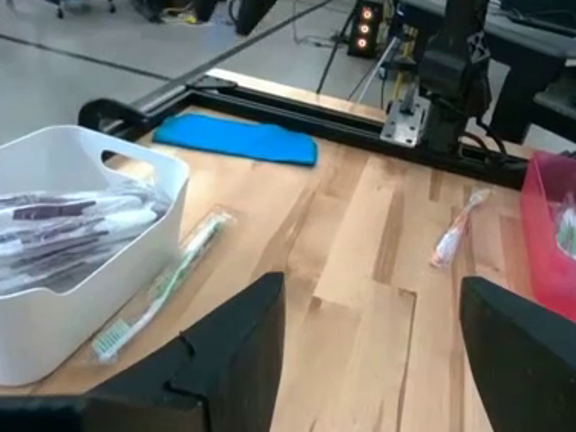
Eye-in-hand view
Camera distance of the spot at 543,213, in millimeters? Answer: Roughly 494 millimeters.
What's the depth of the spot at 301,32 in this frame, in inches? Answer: 176.2 inches from the camera.
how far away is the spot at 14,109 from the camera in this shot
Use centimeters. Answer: Somewhere near 257.2 centimeters.
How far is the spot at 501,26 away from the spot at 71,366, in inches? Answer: They're about 36.0 inches apart.
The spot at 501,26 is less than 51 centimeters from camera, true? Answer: No.
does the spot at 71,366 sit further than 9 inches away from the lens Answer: Yes.
